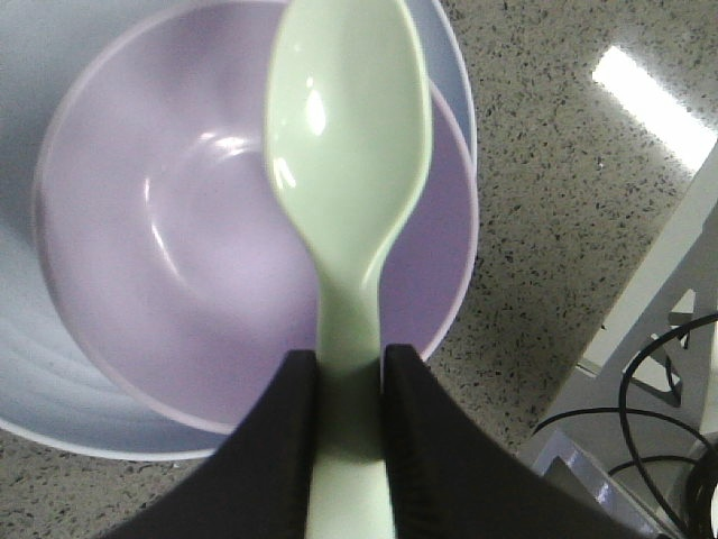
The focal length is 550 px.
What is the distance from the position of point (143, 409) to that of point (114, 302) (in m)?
0.043

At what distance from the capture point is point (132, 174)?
0.188 m

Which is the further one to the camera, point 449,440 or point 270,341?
point 270,341

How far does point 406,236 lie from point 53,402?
0.425ft

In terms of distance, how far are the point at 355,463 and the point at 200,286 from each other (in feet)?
0.394

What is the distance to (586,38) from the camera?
0.805 feet

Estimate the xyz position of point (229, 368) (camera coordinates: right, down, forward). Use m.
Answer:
(-0.043, 0.043, 0.193)

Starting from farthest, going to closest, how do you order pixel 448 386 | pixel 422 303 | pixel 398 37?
pixel 448 386, pixel 422 303, pixel 398 37

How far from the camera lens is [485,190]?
23.5cm

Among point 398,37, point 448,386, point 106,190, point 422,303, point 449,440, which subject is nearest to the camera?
point 449,440

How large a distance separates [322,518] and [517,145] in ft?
0.587

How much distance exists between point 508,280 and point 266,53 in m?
0.135

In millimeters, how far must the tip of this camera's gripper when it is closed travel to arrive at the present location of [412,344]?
73

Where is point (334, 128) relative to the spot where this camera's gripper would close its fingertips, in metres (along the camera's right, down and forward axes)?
(-0.004, -0.057, 0.007)

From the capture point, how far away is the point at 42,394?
17.8 centimetres

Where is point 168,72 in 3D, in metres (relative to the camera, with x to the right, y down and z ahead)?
(-0.057, -0.053, 0.172)

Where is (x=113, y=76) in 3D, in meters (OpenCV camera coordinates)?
(-0.066, -0.047, 0.155)

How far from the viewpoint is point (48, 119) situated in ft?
0.638

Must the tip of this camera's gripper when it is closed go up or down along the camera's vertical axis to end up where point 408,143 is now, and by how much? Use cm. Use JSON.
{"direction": "up", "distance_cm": 5.4}

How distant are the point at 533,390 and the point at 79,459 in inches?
7.16

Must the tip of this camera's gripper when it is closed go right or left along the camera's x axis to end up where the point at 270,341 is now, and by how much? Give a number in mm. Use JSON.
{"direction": "left", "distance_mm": 30}

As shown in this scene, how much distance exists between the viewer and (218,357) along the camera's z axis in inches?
7.62

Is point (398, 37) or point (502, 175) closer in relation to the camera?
point (398, 37)

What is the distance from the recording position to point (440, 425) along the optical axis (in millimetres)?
85

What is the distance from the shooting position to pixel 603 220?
9.77 inches

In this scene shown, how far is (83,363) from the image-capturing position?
190mm

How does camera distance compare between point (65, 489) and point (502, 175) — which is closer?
point (65, 489)
